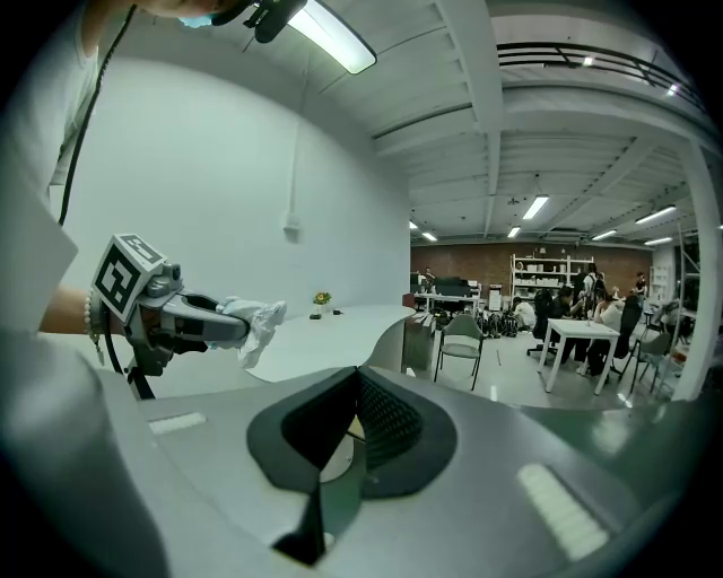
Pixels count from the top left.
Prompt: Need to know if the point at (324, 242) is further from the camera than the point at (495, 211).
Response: no

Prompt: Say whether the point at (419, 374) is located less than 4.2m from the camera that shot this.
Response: yes

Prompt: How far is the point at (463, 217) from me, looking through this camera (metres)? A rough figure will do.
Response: 4.0m

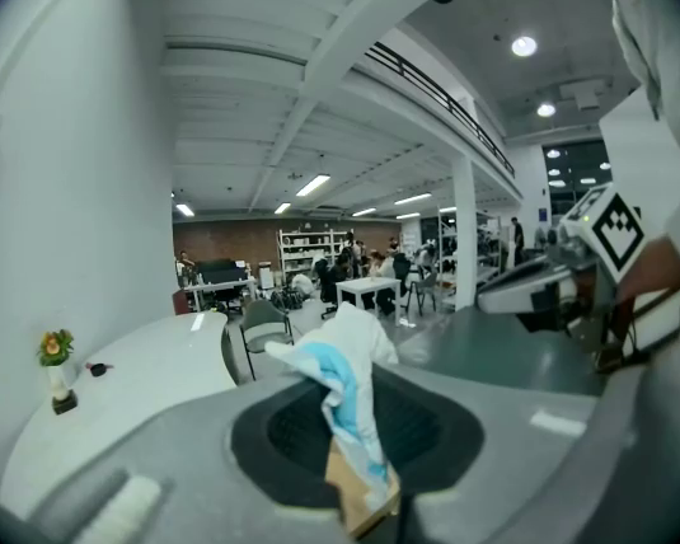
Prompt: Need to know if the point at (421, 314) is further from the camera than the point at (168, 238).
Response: yes

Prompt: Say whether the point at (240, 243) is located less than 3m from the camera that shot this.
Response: no

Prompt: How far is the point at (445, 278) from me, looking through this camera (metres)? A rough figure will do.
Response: 3.4m

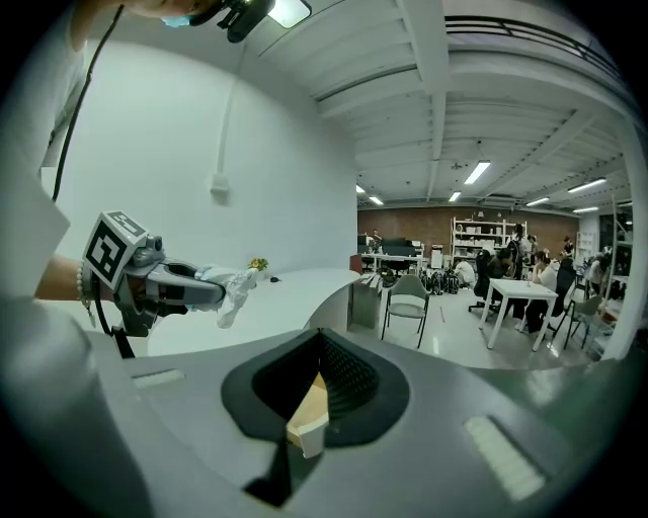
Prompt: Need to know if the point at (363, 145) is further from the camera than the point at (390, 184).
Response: no

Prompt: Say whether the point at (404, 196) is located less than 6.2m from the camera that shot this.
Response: yes

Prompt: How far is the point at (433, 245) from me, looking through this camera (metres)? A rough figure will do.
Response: 4.6m

